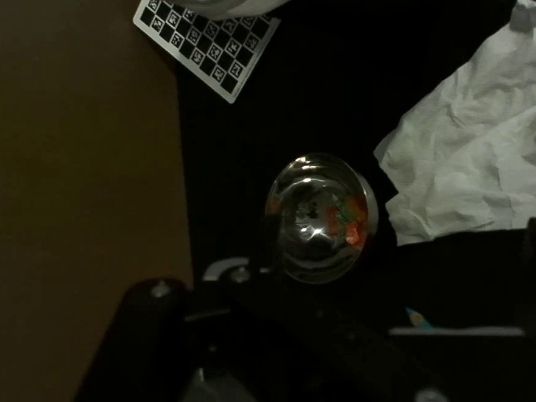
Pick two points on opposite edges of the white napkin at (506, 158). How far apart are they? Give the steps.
Physical size ≈ 15.8 cm
Edges: (480, 46), (522, 227)
Size in the image = √((522 − 480)² + (227 − 46)²) = 186 px
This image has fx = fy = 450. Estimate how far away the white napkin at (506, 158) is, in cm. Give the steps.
Depth = focal length × physical size / size in the image = 450 × 15.8 / 186 = 38.2 cm
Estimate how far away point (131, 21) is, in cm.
60.6
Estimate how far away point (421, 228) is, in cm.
39.5
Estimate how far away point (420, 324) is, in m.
0.406
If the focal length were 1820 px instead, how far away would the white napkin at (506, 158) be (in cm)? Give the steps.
Depth = focal length × physical size / size in the image = 1820 × 15.8 / 186 = 154.6 cm
